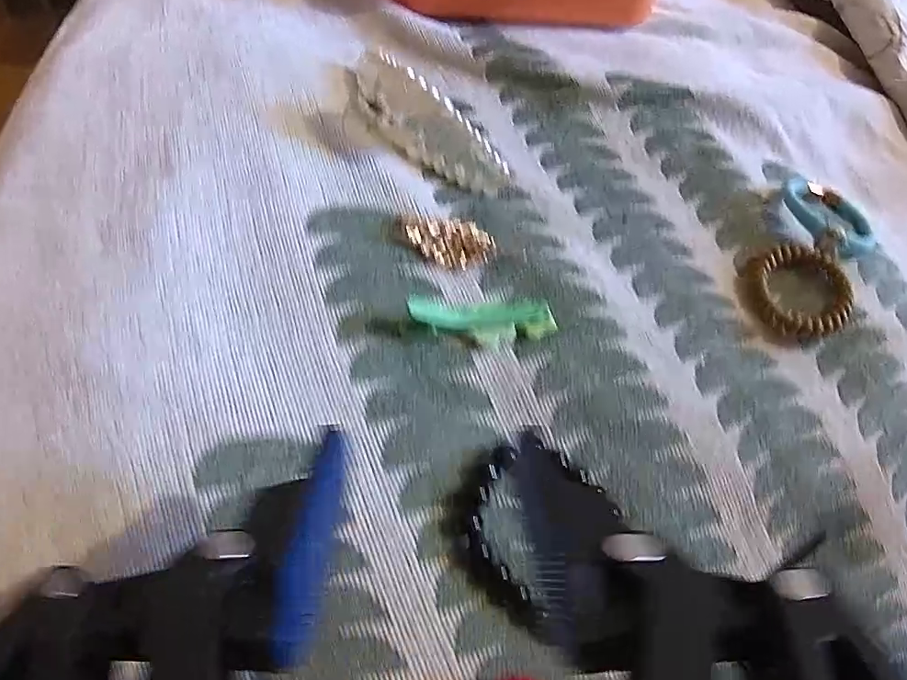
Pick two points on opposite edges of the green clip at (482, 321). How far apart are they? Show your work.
Real span ≈ 5.8 cm
Opposite edges: (409, 320), (557, 324)
Apparent span = √((557 - 409)² + (324 - 320)²) = 148 px
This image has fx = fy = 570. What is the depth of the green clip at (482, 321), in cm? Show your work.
Depth = focal length · real span / apparent span = 570 · 5.8 / 148 = 22.3 cm
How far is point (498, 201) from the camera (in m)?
0.258
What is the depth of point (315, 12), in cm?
32.8
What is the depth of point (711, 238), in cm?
25.3
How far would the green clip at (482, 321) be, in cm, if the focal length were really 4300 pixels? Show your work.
Depth = focal length · real span / apparent span = 4300 · 5.8 / 148 = 168.5 cm
